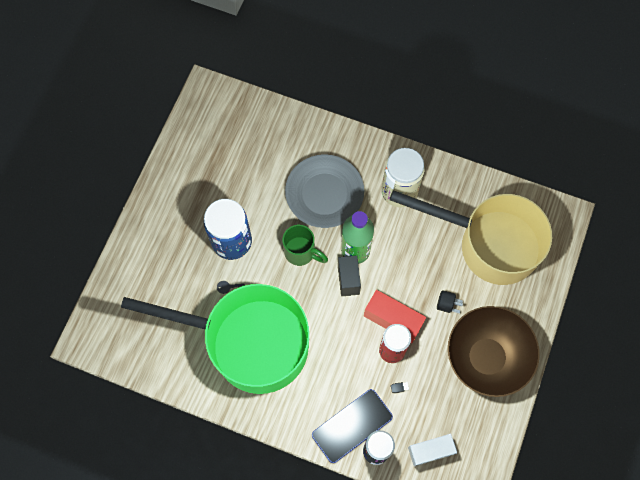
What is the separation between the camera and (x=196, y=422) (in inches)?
96.11

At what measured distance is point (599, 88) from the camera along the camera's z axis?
278.3cm

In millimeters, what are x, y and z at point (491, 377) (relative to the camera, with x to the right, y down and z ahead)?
(345, 277, 1704)

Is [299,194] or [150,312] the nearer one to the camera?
[150,312]

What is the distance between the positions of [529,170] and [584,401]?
73.5 cm

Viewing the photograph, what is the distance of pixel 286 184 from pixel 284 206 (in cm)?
4.8

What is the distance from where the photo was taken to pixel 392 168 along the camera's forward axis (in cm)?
169.6

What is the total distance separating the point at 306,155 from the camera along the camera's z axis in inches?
73.45

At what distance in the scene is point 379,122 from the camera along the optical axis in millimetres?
2745

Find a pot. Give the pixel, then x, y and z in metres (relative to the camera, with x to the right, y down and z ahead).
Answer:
(496, 235), at (0.376, -0.010, 1.801)

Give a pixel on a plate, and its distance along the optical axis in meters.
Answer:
(324, 191), 1.834 meters

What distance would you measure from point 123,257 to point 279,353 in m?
0.392

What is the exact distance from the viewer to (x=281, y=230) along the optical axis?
1810 millimetres

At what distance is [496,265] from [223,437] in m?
1.050

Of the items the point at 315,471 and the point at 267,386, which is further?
the point at 315,471

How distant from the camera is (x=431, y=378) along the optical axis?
170.9 cm

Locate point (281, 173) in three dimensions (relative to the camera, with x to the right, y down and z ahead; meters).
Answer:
(-0.084, -0.146, 1.852)

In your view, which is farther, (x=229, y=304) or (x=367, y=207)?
(x=367, y=207)

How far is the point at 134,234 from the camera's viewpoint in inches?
71.17
